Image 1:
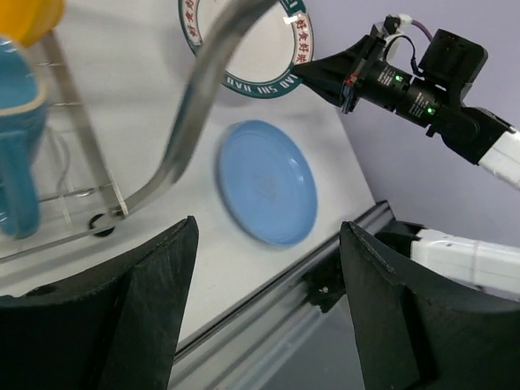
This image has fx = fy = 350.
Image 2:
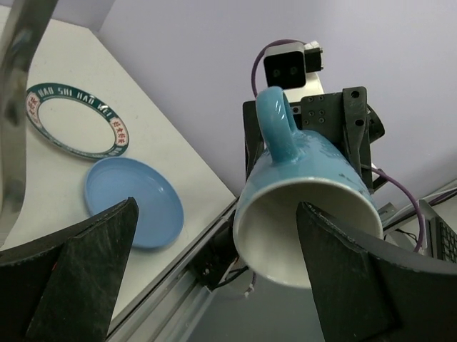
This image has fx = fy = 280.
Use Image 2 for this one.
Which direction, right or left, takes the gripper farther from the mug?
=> left
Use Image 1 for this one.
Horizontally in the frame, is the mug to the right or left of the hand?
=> left
